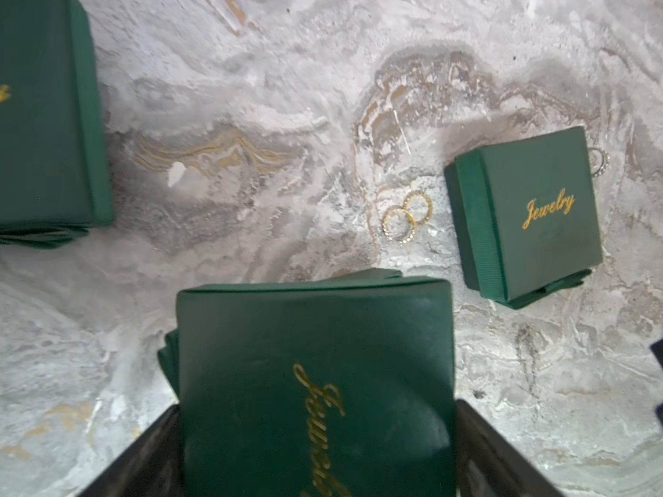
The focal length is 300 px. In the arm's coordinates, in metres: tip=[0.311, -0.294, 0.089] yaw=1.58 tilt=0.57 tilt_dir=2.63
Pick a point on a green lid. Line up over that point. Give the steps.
Green lid: at (317, 344)
Going straight down, the gripper lands at: (320, 415)
Offset right in the image ≈ -0.006 m
Offset up in the image ≈ 0.026 m
Image right, in the arm's axes = (cos(yaw), sin(yaw)) = (cos(1.58), sin(1.58)) = (-0.009, 1.000)
Image up, in the arm's axes = (-sin(yaw), cos(yaw)) = (-1.000, -0.009)
Move = offset right · image right + offset up · image up = -0.006 · (-0.009, 1.000) + 0.026 · (-1.000, -0.009) = (-0.026, -0.006) m
Target = tip + move = (0.311, -0.294) + (-0.026, -0.006) = (0.285, -0.300) m
Length of the move = √((-0.026)² + (-0.006)²) = 0.027 m
Lined up before the move (within 0.02 m)? 0.027 ≥ 0.02, so no
